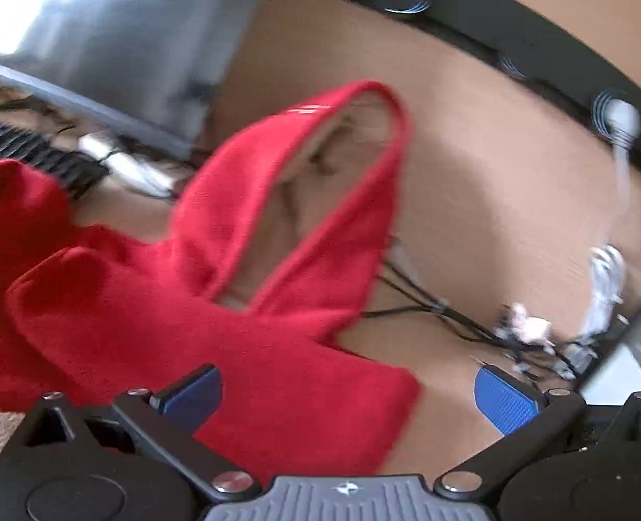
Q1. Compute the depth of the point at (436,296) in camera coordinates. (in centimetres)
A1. approx. 44.6 cm

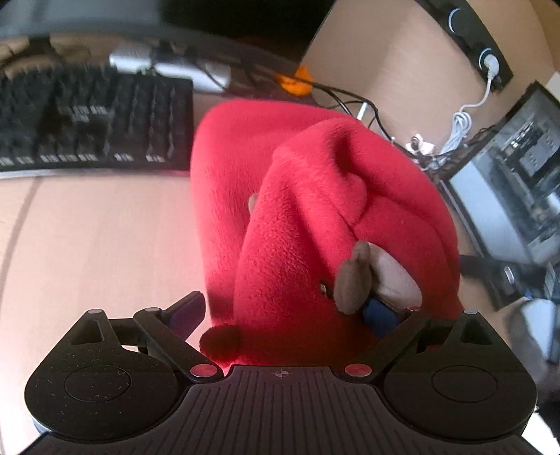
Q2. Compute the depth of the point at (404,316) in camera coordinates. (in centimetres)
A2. approx. 9.6 cm

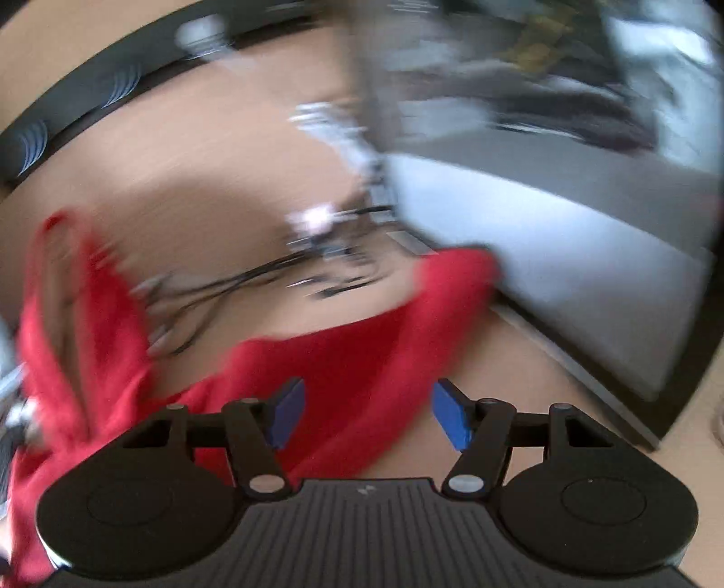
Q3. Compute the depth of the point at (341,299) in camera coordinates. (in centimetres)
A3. approx. 33.3 cm

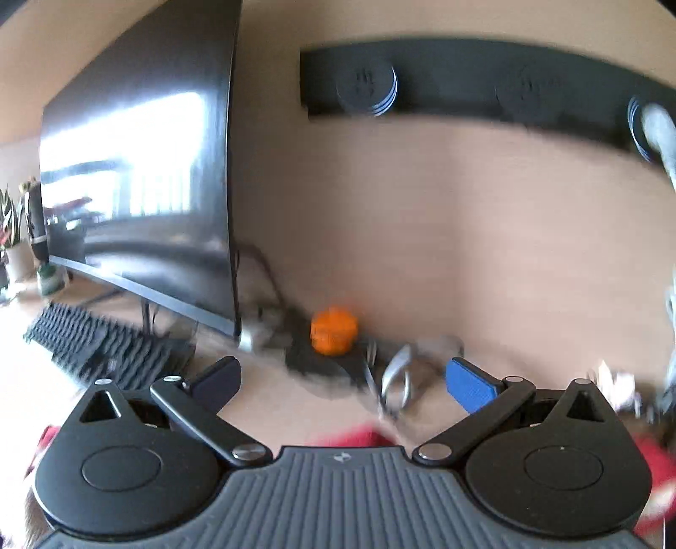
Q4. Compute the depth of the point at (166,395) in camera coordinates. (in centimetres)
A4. approx. 7.2 cm

